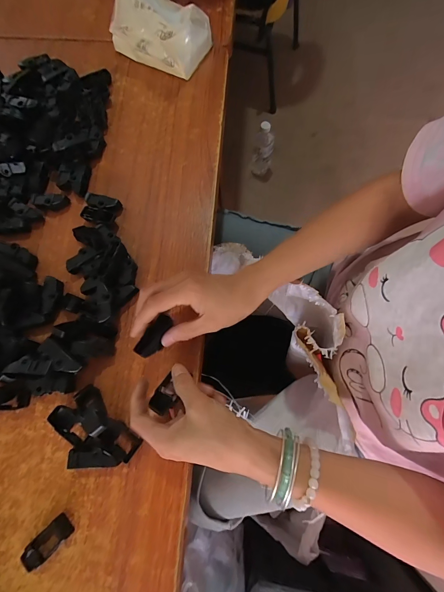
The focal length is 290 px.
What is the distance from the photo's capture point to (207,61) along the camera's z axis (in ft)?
1.42

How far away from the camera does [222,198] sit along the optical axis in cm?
104.0

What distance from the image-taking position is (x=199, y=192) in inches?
15.41

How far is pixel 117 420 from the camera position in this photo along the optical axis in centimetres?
32.5

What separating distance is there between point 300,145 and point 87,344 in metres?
1.18

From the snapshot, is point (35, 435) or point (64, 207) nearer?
point (35, 435)

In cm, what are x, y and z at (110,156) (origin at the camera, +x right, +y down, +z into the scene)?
(-16.0, -20.2, 40.4)

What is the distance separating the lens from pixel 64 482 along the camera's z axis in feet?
1.05

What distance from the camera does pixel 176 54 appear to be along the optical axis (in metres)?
0.40

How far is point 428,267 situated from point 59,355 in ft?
1.15

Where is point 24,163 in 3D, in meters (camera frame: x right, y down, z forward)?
(-0.262, -0.177, 0.377)

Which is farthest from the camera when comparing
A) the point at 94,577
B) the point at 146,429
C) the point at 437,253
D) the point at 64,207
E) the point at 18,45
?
the point at 18,45

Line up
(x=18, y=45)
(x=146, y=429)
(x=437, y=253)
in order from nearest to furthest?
(x=437, y=253) → (x=146, y=429) → (x=18, y=45)

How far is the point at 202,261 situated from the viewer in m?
0.36

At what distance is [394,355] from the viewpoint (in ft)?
0.86

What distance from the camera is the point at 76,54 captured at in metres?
0.44

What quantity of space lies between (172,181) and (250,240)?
188 millimetres

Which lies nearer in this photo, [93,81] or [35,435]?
[35,435]

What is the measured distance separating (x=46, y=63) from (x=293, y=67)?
3.243ft

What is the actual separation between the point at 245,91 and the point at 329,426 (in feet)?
4.05

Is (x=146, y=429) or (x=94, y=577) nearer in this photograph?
(x=146, y=429)

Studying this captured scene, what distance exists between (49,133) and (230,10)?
1.209ft

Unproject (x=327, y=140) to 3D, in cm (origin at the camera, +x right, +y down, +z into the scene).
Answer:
(43.9, -64.9, 114.6)
